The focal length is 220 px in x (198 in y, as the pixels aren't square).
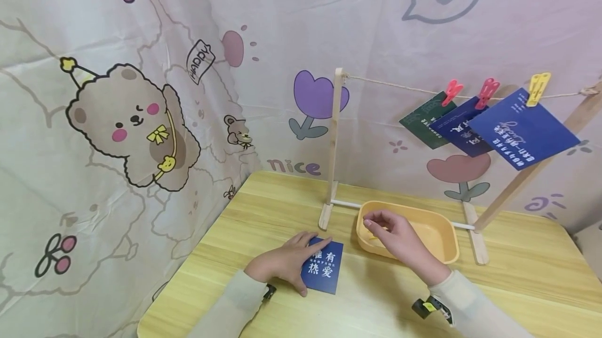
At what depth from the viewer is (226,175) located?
0.705m

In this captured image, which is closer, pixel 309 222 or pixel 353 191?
pixel 309 222

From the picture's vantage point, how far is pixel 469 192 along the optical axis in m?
0.676

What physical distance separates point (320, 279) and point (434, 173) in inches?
18.00

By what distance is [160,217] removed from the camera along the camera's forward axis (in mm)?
493

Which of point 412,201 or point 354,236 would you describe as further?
point 412,201

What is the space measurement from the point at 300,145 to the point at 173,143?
0.355 m

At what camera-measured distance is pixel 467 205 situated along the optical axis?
68.2cm

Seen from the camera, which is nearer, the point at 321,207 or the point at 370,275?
the point at 370,275

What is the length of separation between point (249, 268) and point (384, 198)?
47.0cm

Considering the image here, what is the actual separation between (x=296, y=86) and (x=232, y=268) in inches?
21.46

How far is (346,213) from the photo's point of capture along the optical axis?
0.690 metres

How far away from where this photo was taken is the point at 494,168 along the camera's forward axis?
0.589 m

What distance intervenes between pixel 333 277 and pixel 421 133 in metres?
0.431

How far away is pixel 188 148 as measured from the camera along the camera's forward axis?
53.9 cm

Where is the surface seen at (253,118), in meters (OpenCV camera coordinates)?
(-0.160, -0.166, 0.654)

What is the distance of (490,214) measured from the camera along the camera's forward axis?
55.5 cm

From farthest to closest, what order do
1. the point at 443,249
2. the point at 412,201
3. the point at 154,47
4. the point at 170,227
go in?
the point at 412,201 → the point at 443,249 → the point at 170,227 → the point at 154,47

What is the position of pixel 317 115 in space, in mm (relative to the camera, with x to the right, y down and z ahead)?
(28, -159, 595)

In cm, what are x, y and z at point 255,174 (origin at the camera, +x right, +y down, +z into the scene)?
(-19.7, 2.7, 84.2)

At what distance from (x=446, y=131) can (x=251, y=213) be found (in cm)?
58.6

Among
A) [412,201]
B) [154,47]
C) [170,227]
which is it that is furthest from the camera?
[412,201]

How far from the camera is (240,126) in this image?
0.674 metres
